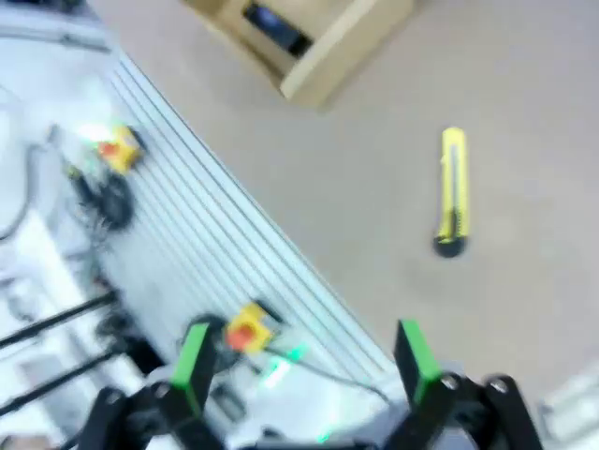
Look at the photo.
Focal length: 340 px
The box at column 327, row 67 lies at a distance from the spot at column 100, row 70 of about 30.6 inches.
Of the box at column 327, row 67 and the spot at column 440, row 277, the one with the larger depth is the spot at column 440, row 277.
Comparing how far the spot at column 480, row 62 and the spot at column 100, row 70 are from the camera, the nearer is the spot at column 480, row 62.
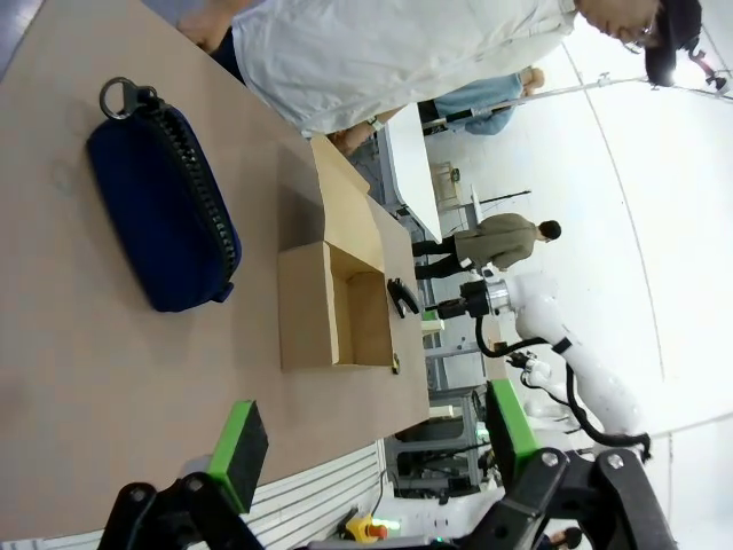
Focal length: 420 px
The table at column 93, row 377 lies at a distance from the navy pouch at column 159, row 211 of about 6.5 inches.
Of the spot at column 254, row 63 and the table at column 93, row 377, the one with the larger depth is the spot at column 254, row 63.
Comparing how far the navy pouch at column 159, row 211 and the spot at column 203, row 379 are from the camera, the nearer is the navy pouch at column 159, row 211.
